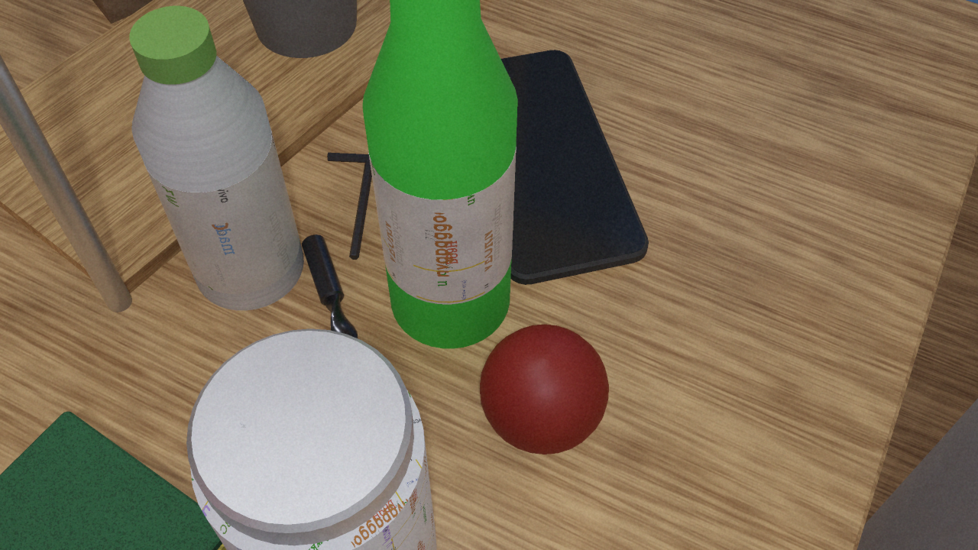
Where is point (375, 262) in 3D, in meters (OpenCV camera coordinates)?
(-0.058, -0.006, 0.506)

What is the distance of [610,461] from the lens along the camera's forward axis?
0.444 meters

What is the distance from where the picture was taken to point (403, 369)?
0.470 m

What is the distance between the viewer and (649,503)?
1.421 ft

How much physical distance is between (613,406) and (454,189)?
0.144m

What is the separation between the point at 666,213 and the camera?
1.721 ft

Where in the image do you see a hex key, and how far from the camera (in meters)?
[362, 196], 0.525 meters

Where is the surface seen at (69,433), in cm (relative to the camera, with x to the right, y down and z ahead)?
(-17.4, 6.6, 40.8)

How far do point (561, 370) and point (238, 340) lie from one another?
0.169m

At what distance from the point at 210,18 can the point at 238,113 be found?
224 mm

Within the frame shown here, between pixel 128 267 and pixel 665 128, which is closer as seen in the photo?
pixel 128 267

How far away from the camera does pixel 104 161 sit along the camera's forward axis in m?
0.531

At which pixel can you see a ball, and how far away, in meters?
[544, 389], 0.405 meters

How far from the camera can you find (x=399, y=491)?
1.048 feet

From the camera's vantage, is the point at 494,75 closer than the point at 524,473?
Yes

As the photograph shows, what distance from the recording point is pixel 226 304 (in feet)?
1.593

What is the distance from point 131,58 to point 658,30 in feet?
1.037

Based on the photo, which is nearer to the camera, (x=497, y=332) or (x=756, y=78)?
(x=497, y=332)

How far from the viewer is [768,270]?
50.4 cm
